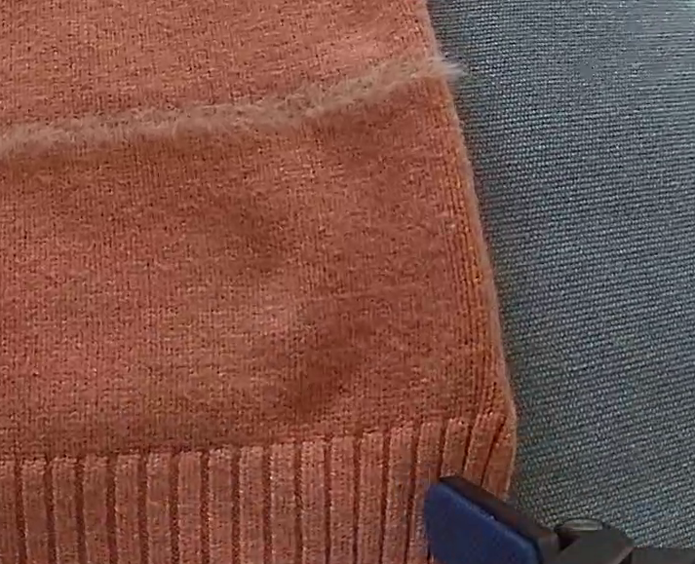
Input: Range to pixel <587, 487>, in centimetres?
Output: Roughly 15.3cm from the viewpoint.
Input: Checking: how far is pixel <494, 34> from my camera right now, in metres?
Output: Roughly 0.186m from the viewpoint.
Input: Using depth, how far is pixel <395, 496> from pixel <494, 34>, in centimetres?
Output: About 12.0cm.
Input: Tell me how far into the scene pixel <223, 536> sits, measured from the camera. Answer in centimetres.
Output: Roughly 13.9cm from the viewpoint.
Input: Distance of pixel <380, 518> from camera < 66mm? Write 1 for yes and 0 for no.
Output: 0
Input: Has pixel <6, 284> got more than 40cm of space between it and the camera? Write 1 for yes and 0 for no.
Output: 0
